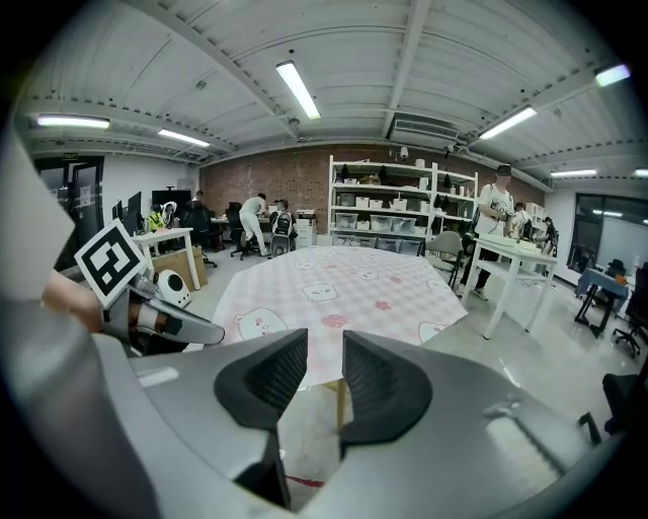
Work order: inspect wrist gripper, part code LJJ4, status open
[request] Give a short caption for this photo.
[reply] Gripper facing a table in a workshop
[request] What is the true 3D distance from point x=277, y=245 to the tablecloth at x=344, y=284?
[reply] Approx. 2.57m
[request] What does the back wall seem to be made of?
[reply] Brick
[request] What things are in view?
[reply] A gripper, a table with a pink checked cloth, shelves with bins, white tables, chairs, several people and ceiling lights.
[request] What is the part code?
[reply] LJJ4
[request] Quick one: depth of the tablecloth at x=344, y=284?
[reply] Approx. 0.41m
[request] Which one is closer up, point x=251, y=150 or point x=374, y=275?
[reply] Point x=374, y=275
[request] depth from camera for point x=271, y=203
[reply] Approx. 3.72m
